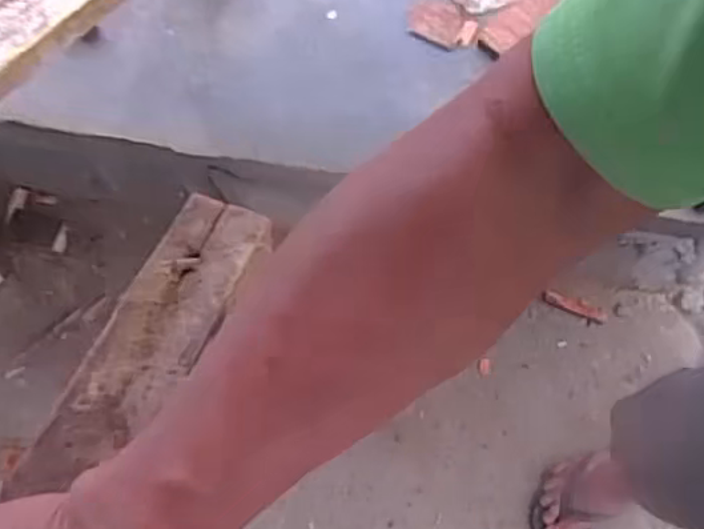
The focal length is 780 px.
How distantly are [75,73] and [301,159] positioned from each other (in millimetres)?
278

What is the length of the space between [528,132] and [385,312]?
0.080 meters

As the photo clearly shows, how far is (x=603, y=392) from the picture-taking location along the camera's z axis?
1.270m

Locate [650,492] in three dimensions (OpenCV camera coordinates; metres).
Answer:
(0.320, 0.244, 0.781)

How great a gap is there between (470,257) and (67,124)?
80.2cm

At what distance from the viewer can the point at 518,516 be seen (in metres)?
1.220

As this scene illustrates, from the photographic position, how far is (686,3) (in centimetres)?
20.8

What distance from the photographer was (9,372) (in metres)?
1.403

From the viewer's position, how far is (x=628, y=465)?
2.571 ft

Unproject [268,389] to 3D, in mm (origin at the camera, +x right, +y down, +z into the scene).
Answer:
(-28, 45, 281)

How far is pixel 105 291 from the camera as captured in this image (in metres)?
1.445

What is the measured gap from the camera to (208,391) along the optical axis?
11.48 inches

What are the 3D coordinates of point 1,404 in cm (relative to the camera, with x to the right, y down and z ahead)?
(-56.2, 23.8, 137.8)

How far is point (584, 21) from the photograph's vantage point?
0.240 m

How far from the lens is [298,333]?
281 mm
